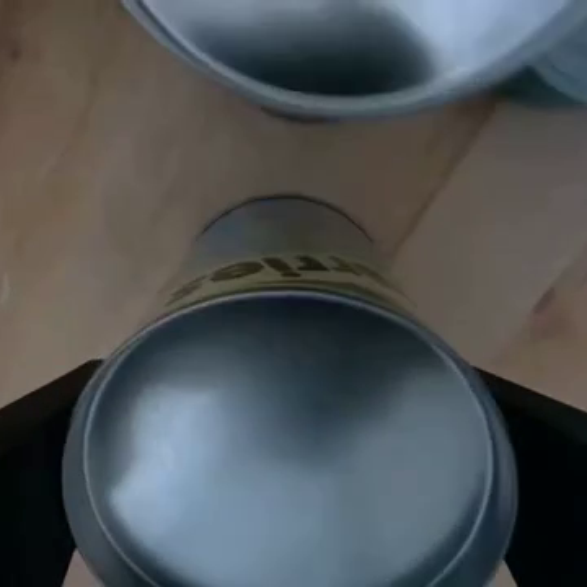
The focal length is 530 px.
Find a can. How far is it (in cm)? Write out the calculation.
Position in the image: (291, 457)
Edges: (85, 391), (486, 391)
Span in the image = 486 − 85 = 401 px
Physical span ≈ 5.6 cm
Depth = focal length × physical span / span in the image = 530 × 5.6 / 401 = 7.4 cm
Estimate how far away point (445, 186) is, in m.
0.15
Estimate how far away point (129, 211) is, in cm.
16.5
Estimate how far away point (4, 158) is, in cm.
16.3
